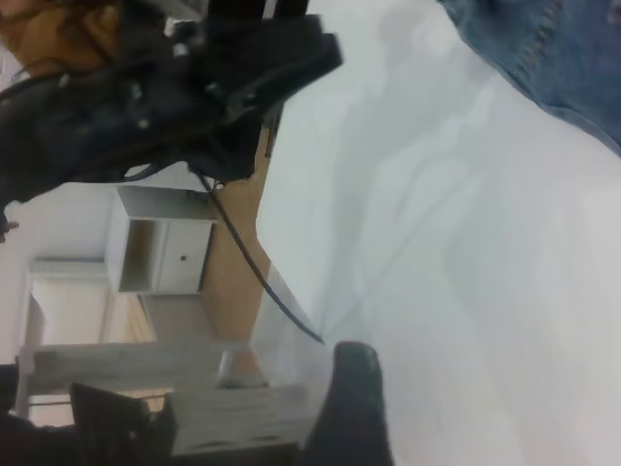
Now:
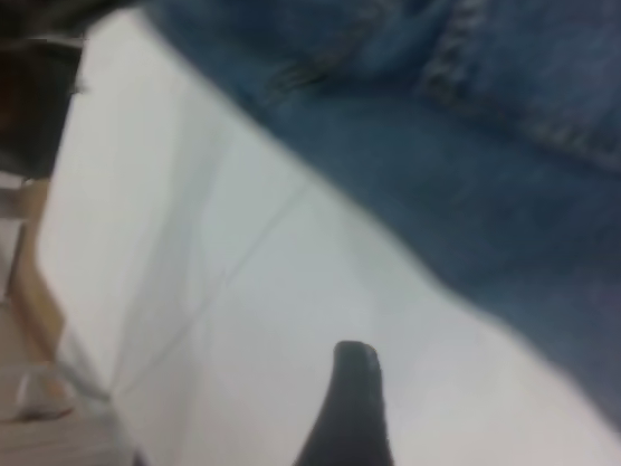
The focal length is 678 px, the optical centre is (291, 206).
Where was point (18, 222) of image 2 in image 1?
[210, 223]
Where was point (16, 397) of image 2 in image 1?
[218, 369]
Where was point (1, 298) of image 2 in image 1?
[195, 292]
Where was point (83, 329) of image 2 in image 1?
[298, 284]
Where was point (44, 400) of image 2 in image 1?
[240, 375]
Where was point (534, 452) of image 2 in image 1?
out of view
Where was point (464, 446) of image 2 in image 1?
out of view
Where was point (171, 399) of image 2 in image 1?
[379, 334]
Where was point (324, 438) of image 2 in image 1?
on the gripper
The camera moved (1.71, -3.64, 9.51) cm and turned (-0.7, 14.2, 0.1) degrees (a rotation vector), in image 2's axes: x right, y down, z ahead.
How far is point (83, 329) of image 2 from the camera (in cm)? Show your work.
Same point in image 1: (298, 284)
Lens distortion: small
Without the rotation = (298, 284) rotated by (0.7, -14.2, -0.1) degrees = (127, 278)
Disparity in y = 278 - 329 = -51 px
Pixels from centre = 278 - 206 = 72 px
Depth = (focal length · move down - pixels from centre · move ahead) / disparity = (678 · (-3.64) - 72 · 9.51) / (-51) = (-2467.92 - 684.72) / (-51) = -3152.64 / (-51) = 61.8 cm
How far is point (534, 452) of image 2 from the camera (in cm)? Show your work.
Same point in image 1: out of view, so can't triangulate
Depth ≈ 27.4 cm
